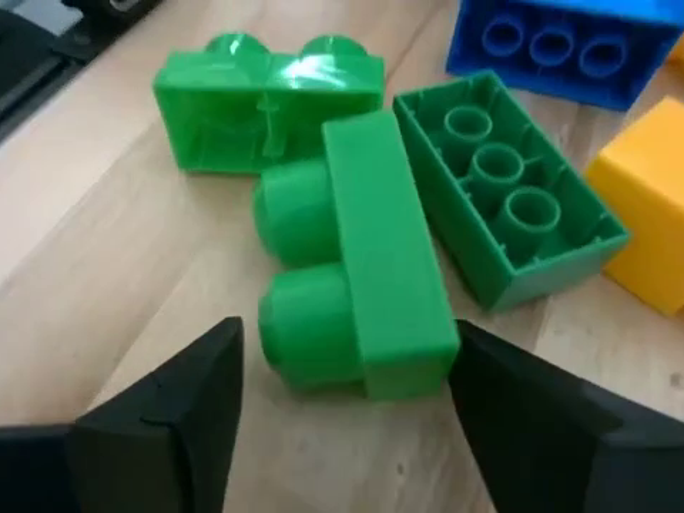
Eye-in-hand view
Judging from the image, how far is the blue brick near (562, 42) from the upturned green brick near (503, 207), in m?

0.076 metres

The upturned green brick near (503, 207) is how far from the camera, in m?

0.113 metres

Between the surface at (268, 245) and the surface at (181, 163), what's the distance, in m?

0.048 metres

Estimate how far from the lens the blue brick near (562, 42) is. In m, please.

0.153 metres

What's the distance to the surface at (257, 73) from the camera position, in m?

0.122 metres

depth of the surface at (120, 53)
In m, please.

0.176 metres

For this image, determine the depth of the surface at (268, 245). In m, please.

0.112 metres

